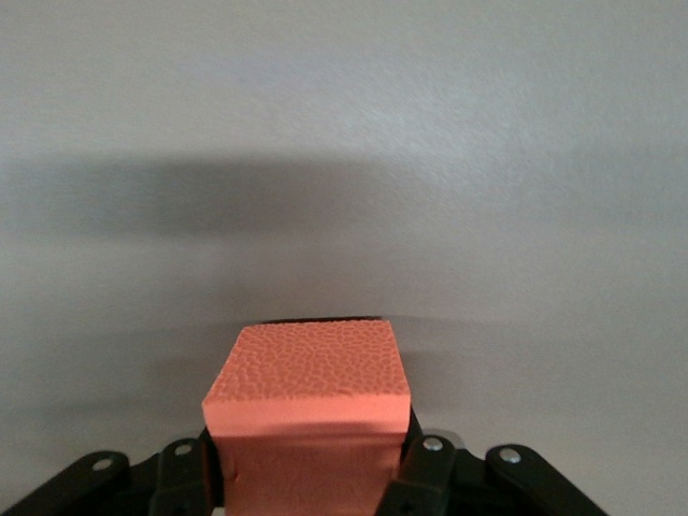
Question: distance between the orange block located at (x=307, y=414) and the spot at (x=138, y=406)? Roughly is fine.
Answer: about 101 mm

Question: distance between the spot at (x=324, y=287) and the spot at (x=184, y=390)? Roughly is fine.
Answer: about 75 mm

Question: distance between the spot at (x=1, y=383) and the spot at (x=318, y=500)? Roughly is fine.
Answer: about 145 mm

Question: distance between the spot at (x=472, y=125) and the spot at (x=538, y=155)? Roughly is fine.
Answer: about 28 mm

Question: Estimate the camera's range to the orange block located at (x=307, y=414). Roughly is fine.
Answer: about 114 mm

